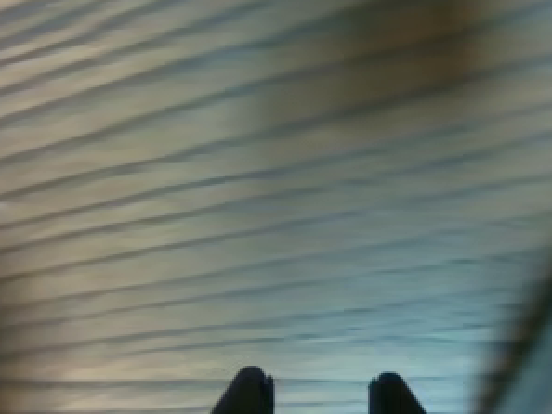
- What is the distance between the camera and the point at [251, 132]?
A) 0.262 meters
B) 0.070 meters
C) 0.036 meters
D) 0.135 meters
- D)
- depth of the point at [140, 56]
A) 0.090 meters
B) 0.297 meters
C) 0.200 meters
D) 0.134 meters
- D)
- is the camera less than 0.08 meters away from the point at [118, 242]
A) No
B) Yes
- A)
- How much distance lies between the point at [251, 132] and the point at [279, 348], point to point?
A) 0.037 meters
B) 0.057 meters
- B)
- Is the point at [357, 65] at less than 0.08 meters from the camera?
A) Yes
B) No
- B)
